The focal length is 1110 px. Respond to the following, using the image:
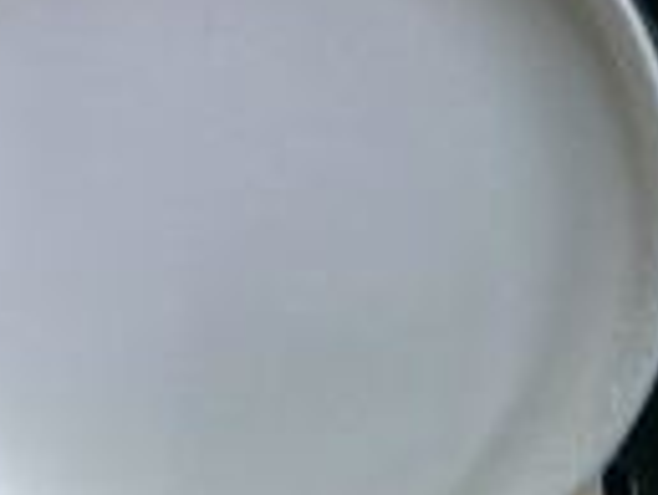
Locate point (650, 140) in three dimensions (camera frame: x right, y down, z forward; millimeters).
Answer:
(21, -7, 79)

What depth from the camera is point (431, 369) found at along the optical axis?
0.080 meters

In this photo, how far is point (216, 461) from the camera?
0.255 feet

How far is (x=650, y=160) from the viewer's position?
0.260ft

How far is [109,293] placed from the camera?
77 mm

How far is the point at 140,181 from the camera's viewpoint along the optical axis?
7.7 centimetres

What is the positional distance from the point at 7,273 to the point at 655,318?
0.142 feet

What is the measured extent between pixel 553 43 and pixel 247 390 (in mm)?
32

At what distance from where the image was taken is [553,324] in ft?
0.265

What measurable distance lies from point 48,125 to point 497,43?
32 millimetres

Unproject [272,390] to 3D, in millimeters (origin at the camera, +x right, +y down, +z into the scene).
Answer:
(-4, 10, 78)

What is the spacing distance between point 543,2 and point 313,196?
2.0cm

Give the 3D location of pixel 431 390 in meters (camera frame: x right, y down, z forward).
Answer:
(0.007, 0.010, 0.080)

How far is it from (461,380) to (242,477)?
1.6cm

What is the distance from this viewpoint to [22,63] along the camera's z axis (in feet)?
0.245

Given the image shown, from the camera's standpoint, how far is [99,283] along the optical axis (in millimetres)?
76

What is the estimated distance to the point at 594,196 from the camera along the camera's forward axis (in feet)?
0.264
